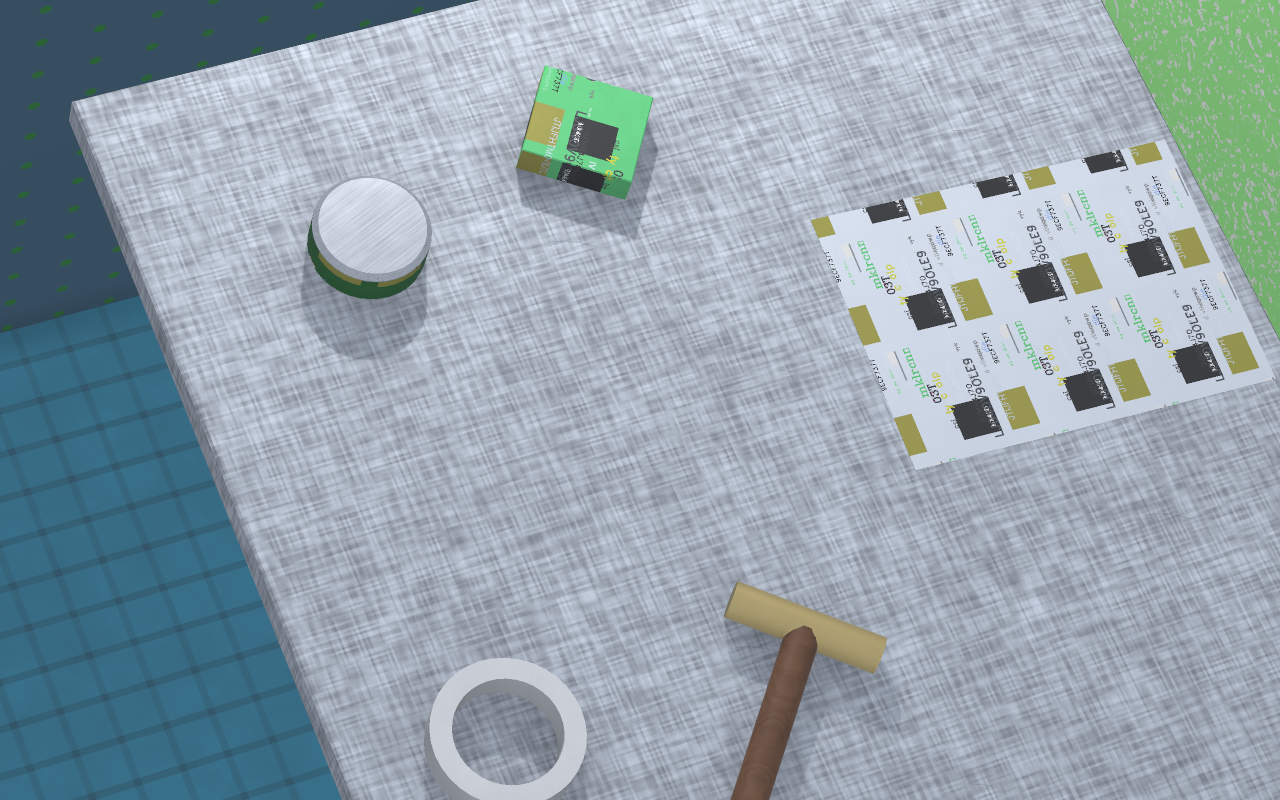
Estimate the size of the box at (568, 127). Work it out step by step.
Physical size ~ 8.3 cm
Opposite edges: (530, 116), (640, 148)
Size in pixels = sqrt((640 - 530)**2 + (148 - 116)**2) = 115 px
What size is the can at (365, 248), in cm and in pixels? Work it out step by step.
Physical size ~ 8.8 cm
Opposite edges: (354, 296), (384, 178)
Size in pixels = sqrt((384 - 354)**2 + (296 - 178)**2) = 122 px
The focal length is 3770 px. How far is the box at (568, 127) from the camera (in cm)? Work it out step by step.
Distance from the camera = focal length * physical size / size in pixels = 3770 * 8.3 / 115 = 272.1 cm
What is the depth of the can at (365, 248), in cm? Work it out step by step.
Distance from the camera = focal length * physical size / size in pixels = 3770 * 8.8 / 122 = 271.9 cm
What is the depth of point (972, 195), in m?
2.80
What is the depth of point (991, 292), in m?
2.77
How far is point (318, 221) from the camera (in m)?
2.64
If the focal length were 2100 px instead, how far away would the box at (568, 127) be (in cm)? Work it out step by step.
Distance from the camera = focal length * physical size / size in pixels = 2100 * 8.3 / 115 = 151.6 cm
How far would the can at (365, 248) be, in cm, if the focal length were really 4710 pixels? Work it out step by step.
Distance from the camera = focal length * physical size / size in pixels = 4710 * 8.8 / 122 = 339.7 cm
